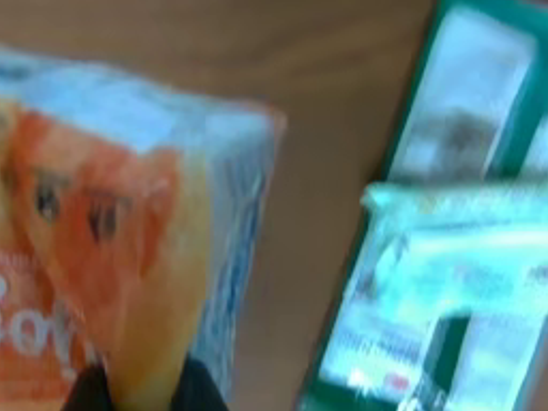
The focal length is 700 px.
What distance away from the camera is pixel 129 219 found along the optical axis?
0.085 m

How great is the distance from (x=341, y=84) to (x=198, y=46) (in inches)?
3.71

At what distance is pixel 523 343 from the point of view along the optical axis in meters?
0.480

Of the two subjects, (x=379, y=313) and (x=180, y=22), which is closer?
(x=180, y=22)

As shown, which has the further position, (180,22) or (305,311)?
(305,311)

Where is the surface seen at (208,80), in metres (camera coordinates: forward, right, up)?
(0.431, -0.041, 0.078)

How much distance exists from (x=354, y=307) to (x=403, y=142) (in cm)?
10.7

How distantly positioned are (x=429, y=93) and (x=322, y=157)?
0.255 feet

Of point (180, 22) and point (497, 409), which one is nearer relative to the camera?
point (180, 22)

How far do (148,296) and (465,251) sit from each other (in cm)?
38.1

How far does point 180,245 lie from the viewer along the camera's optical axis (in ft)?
0.281

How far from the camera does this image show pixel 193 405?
8.0cm

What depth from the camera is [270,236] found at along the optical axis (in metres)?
0.446

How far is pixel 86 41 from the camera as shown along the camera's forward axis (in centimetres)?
41.0

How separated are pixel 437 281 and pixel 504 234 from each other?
4.8cm

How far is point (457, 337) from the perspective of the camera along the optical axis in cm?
46.7

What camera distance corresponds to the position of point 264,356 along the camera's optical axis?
17.67 inches

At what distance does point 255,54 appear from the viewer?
43.8 cm

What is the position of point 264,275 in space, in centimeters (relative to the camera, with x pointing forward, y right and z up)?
(44.6, -0.8, -4.3)

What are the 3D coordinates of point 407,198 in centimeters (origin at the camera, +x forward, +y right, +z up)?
(44.1, 7.7, 0.5)
